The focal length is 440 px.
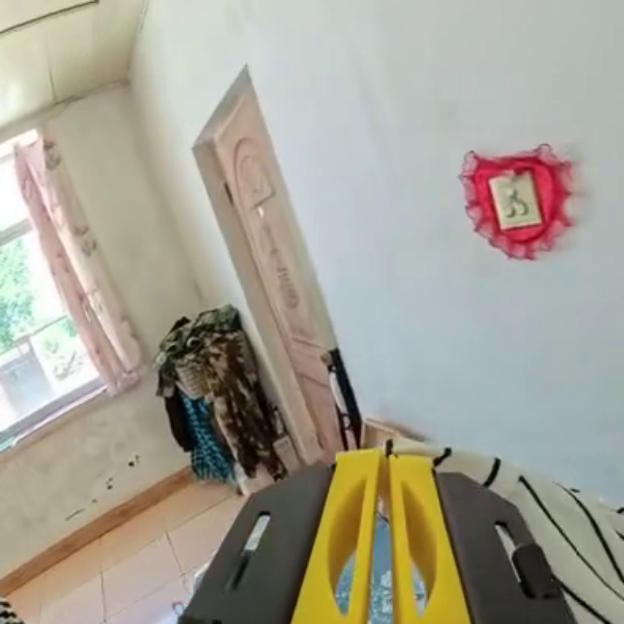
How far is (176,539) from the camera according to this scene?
2.855 meters

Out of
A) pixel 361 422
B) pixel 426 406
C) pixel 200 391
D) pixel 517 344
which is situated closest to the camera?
pixel 517 344

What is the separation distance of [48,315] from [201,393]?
153.5 centimetres

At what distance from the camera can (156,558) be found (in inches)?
107.14

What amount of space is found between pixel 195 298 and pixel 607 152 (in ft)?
10.952

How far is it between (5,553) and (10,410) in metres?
1.220

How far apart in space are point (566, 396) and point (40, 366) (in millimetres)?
3690

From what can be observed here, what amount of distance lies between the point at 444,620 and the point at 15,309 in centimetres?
394.3

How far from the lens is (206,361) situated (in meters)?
2.943

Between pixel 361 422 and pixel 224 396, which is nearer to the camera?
pixel 361 422

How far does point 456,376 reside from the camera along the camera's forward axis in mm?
1087

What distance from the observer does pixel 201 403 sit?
9.832 ft

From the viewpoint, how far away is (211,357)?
2.959m

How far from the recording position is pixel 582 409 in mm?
738

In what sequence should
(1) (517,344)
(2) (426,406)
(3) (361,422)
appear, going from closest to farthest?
1. (1) (517,344)
2. (2) (426,406)
3. (3) (361,422)

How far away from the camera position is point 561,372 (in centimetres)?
76.6

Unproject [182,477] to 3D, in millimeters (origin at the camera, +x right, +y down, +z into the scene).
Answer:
(-1139, 1341, 3532)

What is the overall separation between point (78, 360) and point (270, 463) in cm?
180.8

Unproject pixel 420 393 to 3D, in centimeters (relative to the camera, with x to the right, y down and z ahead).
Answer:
(32.3, 23.4, 128.2)

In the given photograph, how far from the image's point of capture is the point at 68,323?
132.15 inches

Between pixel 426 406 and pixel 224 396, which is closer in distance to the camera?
pixel 426 406

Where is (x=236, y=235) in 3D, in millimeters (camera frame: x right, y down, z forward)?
(-434, -456, 2634)

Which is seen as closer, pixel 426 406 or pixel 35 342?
pixel 426 406
